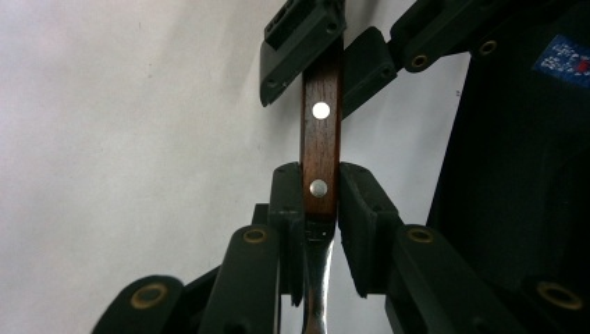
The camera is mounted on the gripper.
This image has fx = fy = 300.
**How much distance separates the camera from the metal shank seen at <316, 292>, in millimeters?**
~91 millimeters

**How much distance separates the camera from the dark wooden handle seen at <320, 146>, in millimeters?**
~90 millimeters

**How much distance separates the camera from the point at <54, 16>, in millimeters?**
~127 millimeters

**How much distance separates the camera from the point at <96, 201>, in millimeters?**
~123 millimeters

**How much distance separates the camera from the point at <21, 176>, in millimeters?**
~119 millimeters

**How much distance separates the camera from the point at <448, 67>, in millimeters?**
~158 millimeters

